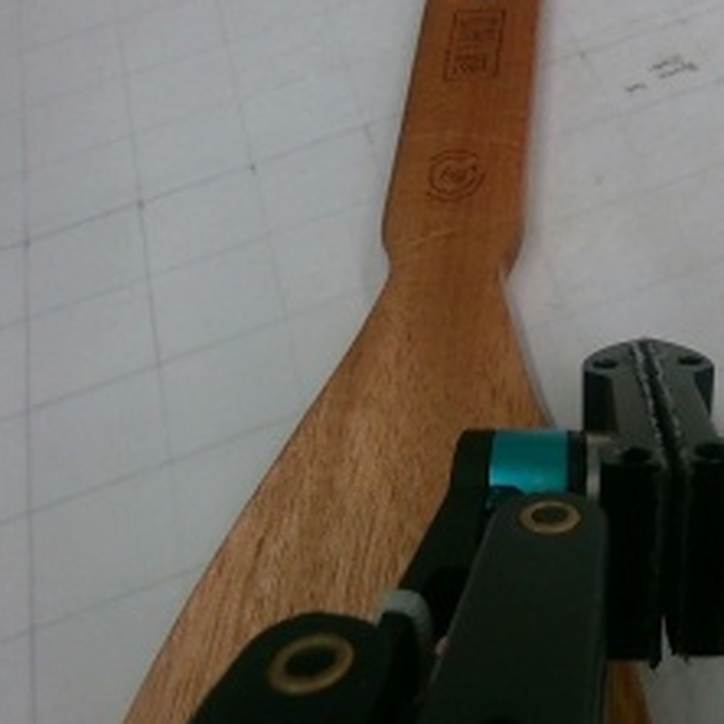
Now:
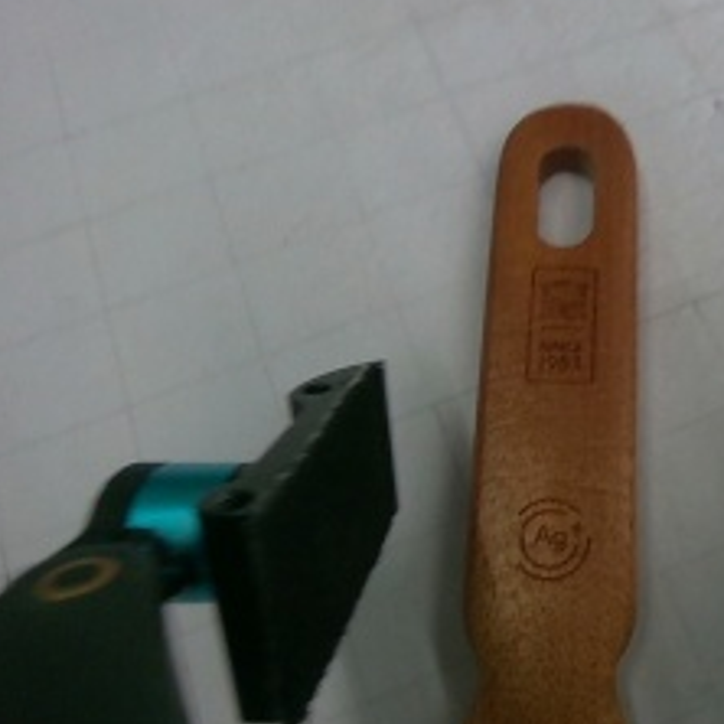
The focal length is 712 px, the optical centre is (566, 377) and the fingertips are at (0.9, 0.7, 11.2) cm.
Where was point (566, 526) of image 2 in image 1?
[466, 166]
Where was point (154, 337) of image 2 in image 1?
[158, 91]
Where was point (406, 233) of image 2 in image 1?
[364, 15]
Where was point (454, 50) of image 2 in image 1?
out of view
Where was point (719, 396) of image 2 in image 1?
[595, 112]
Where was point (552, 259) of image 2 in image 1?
[470, 6]
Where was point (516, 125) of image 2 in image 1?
out of view
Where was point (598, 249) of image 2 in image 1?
out of view
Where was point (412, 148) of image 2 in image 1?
out of view
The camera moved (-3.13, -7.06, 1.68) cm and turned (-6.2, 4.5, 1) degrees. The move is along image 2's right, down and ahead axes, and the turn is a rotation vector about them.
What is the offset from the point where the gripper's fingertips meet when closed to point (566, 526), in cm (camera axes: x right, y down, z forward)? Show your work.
Match in image 1: (466, 166)
Lens distortion: small
Corrected for the turn = (466, 166) rotated by (6.2, -4.5, -1) degrees = (398, 78)
Shift in y = 78 - 526 = -448 px
Pixels from centre = 78 - 377 = -299 px
Depth = (focal length * move down - pixels from centre * move ahead) / shift = (712 * (-7.06) - (-299) * 1.68) / (-448) = (-5026.72 - (-502.32)) / (-448) = -4524.4 / (-448) = 10.1 cm
Right of the camera = (x - centre x) * depth / focal length = (566 - 566) * 10.1 / 712 = 0.0 cm
Down from the camera = (y - centre y) * depth / focal length = (526 - 377) * 10.1 / 712 = 2.1 cm
Offset = (right, down, depth) - fingertips = (0.0, 2.1, 10.1) - (0.9, 0.7, 11.2) = (-0.9, 1.4, -1.1) cm
Would the fingertips close on that exact spot? maybe
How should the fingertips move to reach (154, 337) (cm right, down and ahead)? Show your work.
Match in image 1: (158, 91)
Lens distortion: small
Corrected for the turn = (158, 91) rotated by (6.2, -4.5, -1) degrees = (49, -13)
Shift in y = -13 - 337 = -350 px
Pixels from centre = -13 - 377 = -390 px
Depth = (focal length * move down - pixels from centre * move ahead) / shift = (712 * (-7.06) - (-390) * 1.68) / (-350) = (-5026.72 - (-655.2)) / (-350) = -4371.52 / (-350) = 12.5 cm
Right of the camera = (x - centre x) * depth / focal length = (154 - 566) * 12.5 / 712 = -7.2 cm
Down from the camera = (y - centre y) * depth / focal length = (337 - 377) * 12.5 / 712 = -0.7 cm
Offset = (right, down, depth) - fingertips = (-7.2, -0.7, 12.5) - (0.9, 0.7, 11.2) = (-8.1, -1.4, 1.3) cm
Would the fingertips close on that exact spot? no
